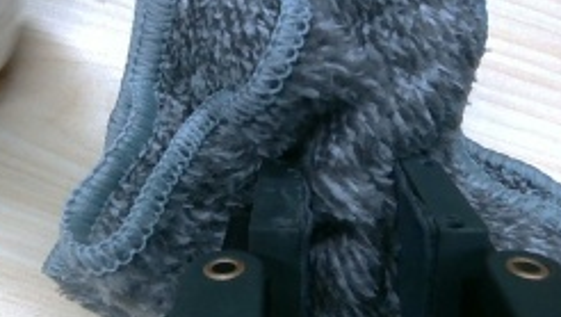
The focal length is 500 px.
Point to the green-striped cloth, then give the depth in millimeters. not in this picture
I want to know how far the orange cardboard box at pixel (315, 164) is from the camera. no orange cardboard box visible
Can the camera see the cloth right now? yes
